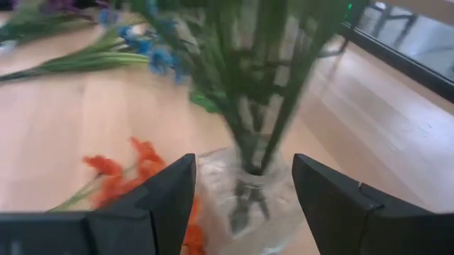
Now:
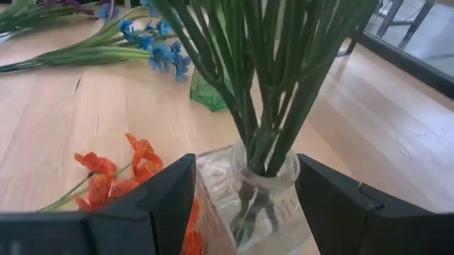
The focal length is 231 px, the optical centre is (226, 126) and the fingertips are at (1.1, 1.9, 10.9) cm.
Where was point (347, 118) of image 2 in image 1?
[339, 116]
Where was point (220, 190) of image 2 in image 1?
[218, 188]
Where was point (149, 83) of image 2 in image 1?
[149, 87]
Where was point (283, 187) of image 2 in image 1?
[273, 183]
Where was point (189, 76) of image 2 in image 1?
[187, 79]
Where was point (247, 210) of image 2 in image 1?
[242, 204]
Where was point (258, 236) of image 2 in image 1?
[252, 226]
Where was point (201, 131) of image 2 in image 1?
[201, 132]
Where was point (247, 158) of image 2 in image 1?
[239, 160]
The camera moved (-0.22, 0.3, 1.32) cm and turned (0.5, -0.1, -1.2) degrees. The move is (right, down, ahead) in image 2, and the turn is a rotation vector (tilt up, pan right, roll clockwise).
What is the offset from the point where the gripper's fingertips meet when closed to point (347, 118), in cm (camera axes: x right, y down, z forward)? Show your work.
In image 1: (339, 116)
Lens distortion: small
Corrected for the turn = (339, 116) rotated by (-0.5, 0.1, 1.2) degrees = (340, 120)
Disparity in x = 340 − 347 = -7 px, too small to triangulate
Depth by eye ≈ 27.1 cm
Right of the camera = (x − centre x) × depth ÷ focal length = (347 − 226) × 27.1 ÷ 231 = 14.2 cm
Down from the camera = (y − centre y) × depth ÷ focal length = (118 − 126) × 27.1 ÷ 231 = -0.9 cm
Offset = (right, down, depth) − fingertips = (14.2, -0.9, 27.1) − (1.1, 1.9, 10.9) = (13.1, -2.8, 16.2) cm
Between the fingers? no
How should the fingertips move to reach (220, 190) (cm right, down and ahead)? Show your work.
In image 1: (218, 188)
Lens distortion: small
Corrected for the turn = (218, 188) rotated by (-0.5, 0.1, 1.2) degrees = (217, 190)
Disparity in x = 217 − 220 = -3 px, too small to triangulate
Depth by eye ≈ 10.9 cm
Right of the camera = (x − centre x) × depth ÷ focal length = (220 − 226) × 10.9 ÷ 231 = -0.3 cm
Down from the camera = (y − centre y) × depth ÷ focal length = (190 − 126) × 10.9 ÷ 231 = 3.0 cm
Offset = (right, down, depth) − fingertips = (-0.3, 3.0, 10.9) − (1.1, 1.9, 10.9) = (-1.4, 1.1, 0.0) cm
Between the fingers? maybe
